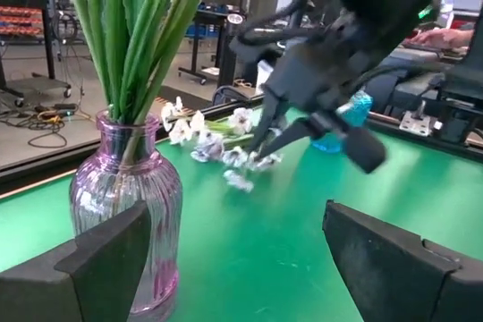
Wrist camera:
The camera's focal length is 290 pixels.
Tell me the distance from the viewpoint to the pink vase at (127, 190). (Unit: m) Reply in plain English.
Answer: About 0.136 metres from the camera.
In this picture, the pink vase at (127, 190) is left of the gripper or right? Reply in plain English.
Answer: From what I can see, left.
